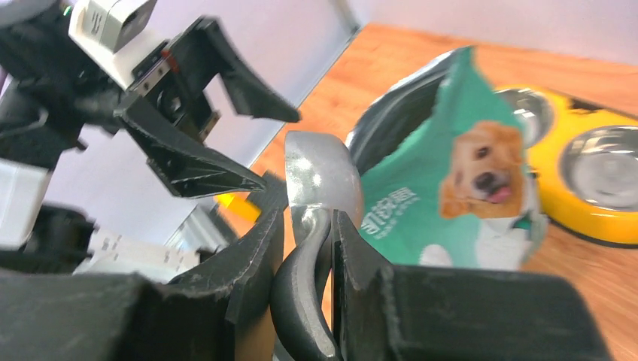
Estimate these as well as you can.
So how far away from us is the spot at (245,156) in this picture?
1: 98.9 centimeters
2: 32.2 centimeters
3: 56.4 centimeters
1
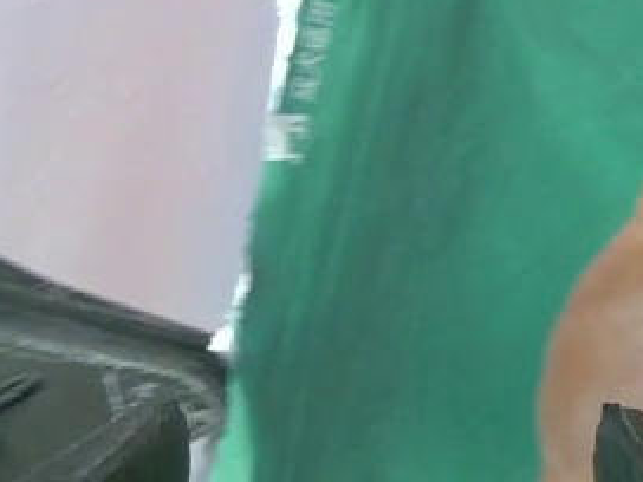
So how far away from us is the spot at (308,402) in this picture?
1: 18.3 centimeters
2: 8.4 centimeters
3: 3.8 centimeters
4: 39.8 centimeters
1
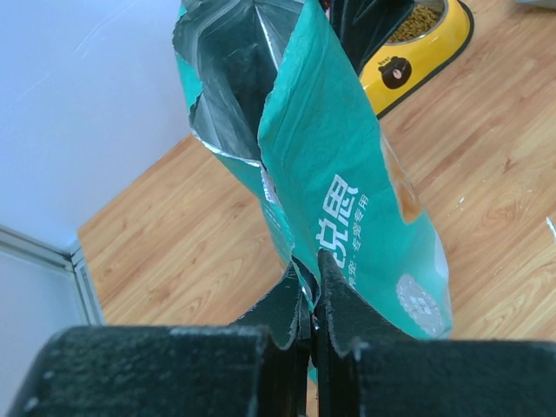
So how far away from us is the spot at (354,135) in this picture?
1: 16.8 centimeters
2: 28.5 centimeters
1
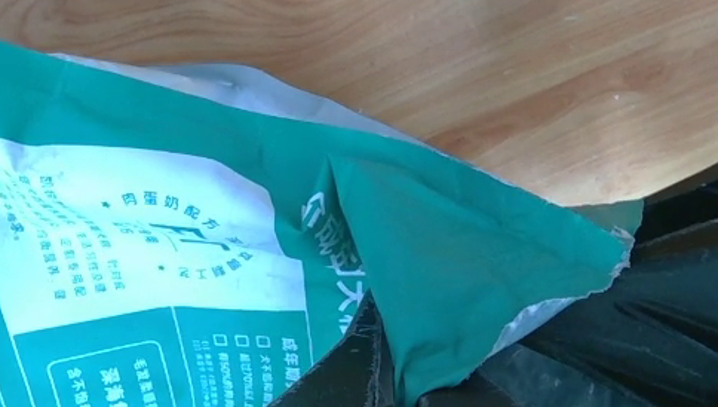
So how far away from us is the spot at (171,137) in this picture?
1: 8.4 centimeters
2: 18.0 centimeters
2
